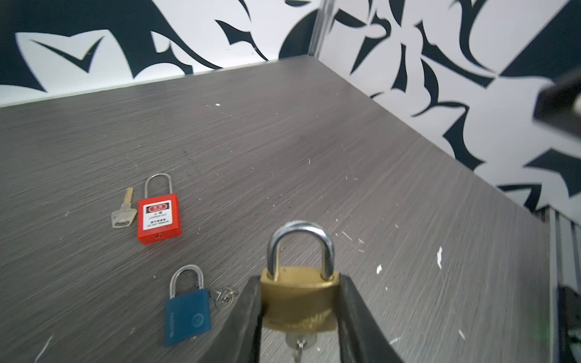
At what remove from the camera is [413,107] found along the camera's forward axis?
577 millimetres

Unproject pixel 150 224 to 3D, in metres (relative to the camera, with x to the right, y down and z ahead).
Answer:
(-0.163, 0.053, 0.224)

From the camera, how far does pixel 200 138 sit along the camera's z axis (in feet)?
1.123

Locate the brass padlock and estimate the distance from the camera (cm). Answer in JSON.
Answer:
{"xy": [299, 299], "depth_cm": 8.8}

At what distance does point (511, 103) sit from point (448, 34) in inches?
7.73

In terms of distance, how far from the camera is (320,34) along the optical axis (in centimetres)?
66.7

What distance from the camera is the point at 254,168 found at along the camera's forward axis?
0.330 meters

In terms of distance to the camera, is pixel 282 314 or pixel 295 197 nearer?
pixel 282 314

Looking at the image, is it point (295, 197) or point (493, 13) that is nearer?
point (295, 197)

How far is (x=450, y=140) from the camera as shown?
0.545 meters

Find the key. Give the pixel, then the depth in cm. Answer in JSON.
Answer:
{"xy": [300, 342], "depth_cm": 10.1}

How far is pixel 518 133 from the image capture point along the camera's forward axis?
1.468ft

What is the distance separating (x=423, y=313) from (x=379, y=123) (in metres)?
0.380

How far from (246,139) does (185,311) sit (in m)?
0.250

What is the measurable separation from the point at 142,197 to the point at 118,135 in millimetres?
120

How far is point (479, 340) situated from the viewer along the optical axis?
0.825ft

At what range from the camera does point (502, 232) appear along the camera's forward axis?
37.7 cm

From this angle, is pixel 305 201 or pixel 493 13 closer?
pixel 305 201

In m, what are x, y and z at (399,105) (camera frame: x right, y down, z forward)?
(0.299, -0.187, 0.602)
